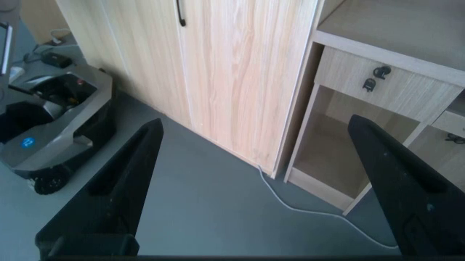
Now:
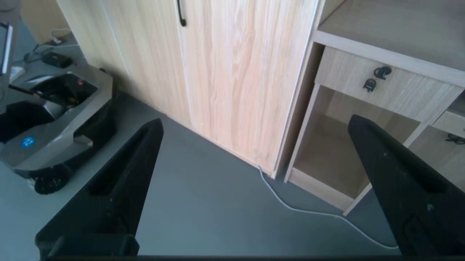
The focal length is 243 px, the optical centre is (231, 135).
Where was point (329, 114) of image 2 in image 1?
[329, 113]
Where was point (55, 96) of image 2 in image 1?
[55, 96]
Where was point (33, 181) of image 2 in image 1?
[33, 181]
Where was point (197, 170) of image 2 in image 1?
[197, 170]
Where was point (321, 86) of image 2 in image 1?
[320, 86]
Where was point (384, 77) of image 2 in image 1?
[384, 77]
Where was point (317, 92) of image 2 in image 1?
[317, 92]
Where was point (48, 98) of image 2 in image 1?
[47, 99]
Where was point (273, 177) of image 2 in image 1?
[273, 177]
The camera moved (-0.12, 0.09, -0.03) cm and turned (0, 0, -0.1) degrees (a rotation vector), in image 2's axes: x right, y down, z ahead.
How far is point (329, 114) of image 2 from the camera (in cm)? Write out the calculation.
In image 1: (329, 113)
Lens distortion: small
Corrected for the turn = (329, 113) rotated by (0, 0, 0.1) degrees = (329, 113)
Parallax in y = 113 − 114 = -1 px, too small to triangulate
Depth by eye ≈ 112.3 cm
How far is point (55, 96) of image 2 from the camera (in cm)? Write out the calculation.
In image 1: (55, 96)
Lens distortion: small
Corrected for the turn = (55, 96) rotated by (0, 0, 0.1) degrees = (55, 96)
Parallax in x = 55 − 55 = 0 px, too small to triangulate
Depth by eye ≈ 107.6 cm
